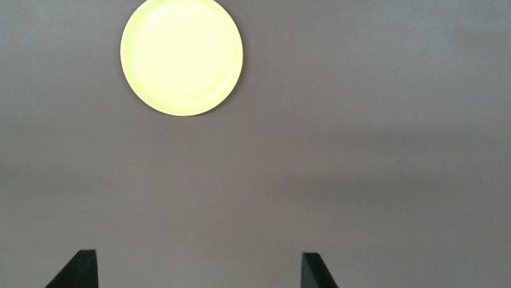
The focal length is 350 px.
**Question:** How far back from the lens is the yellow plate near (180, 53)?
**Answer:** ~53.9 centimeters

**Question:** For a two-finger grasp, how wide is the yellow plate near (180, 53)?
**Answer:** ~18.7 centimeters

